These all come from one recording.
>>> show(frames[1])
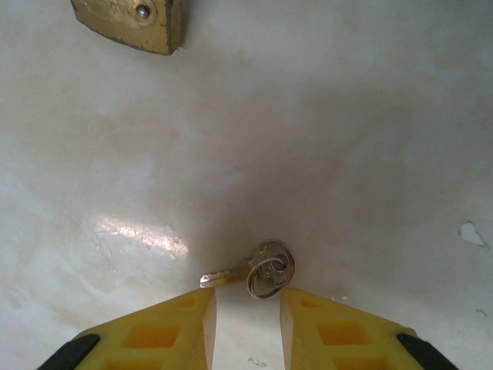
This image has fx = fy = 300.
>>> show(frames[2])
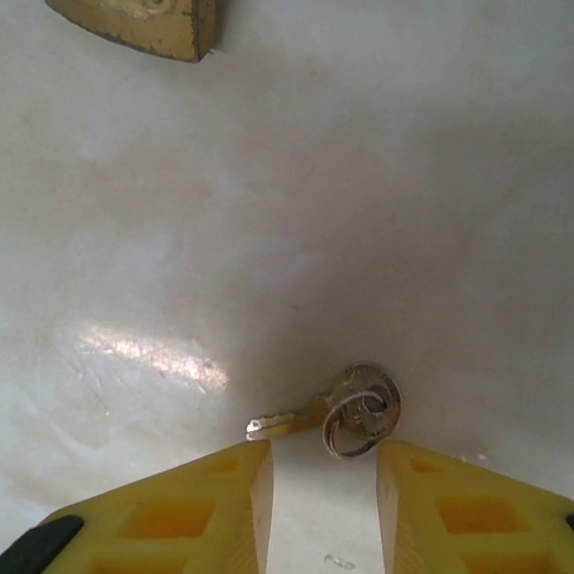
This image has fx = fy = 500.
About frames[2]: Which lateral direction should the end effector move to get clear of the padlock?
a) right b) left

a) right

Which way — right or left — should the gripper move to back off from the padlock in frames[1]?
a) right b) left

a) right

